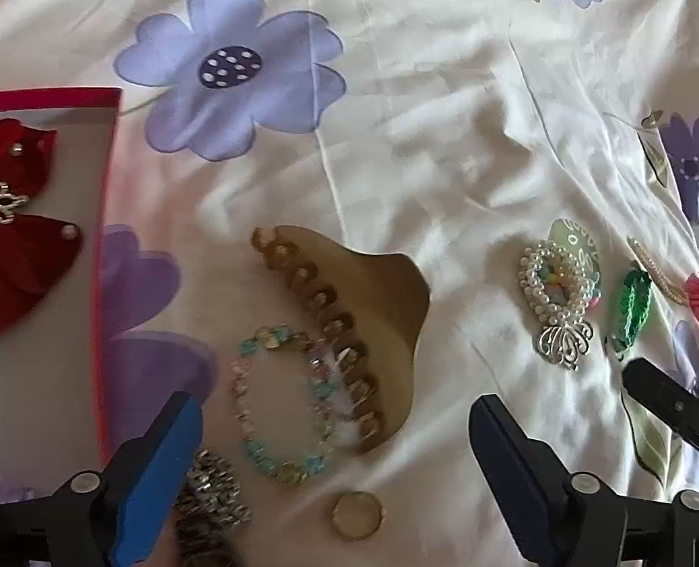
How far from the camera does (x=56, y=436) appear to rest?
0.13 meters

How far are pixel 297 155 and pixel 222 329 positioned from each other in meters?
0.12

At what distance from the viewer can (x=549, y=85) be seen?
402 millimetres

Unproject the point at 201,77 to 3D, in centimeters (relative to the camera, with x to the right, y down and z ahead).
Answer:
(-10.1, -14.2, 24.7)

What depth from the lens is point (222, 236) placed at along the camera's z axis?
0.697 feet

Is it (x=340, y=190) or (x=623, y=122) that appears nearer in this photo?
(x=340, y=190)

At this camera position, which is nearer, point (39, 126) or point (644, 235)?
point (39, 126)

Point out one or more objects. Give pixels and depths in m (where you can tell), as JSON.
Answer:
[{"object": "red velvet bow", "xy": [2, 234], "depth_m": 0.143}, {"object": "white sheet", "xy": [423, 116], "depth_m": 0.294}, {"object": "gold ring", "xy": [357, 514]}, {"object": "beaded bracelet", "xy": [281, 405]}]

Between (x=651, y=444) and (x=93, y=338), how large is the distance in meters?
0.36

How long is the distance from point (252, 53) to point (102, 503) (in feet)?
0.95

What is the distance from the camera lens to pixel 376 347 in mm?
181

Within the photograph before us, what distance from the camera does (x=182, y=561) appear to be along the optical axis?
5.45 inches

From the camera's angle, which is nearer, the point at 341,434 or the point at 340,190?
the point at 341,434

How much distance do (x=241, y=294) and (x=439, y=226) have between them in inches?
5.20

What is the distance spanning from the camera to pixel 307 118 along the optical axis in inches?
10.28

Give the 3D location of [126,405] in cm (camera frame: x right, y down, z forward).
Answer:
(-9.6, 5.2, 15.6)

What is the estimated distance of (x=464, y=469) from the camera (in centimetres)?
18.8

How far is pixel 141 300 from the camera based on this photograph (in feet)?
0.59
